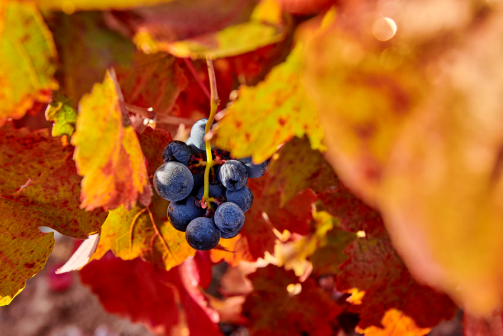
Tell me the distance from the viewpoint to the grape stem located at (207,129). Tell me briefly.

Its depth is about 15.3 cm.

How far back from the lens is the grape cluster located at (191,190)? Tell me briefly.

16.9 cm or so.

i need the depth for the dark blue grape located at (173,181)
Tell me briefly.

I'd say 15.6 cm.

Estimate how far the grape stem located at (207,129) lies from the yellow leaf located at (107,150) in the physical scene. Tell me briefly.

3.5 cm or so.

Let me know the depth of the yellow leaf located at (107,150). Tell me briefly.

Approximately 13.5 cm.

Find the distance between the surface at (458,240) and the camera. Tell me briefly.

I'd say 9.9 cm.

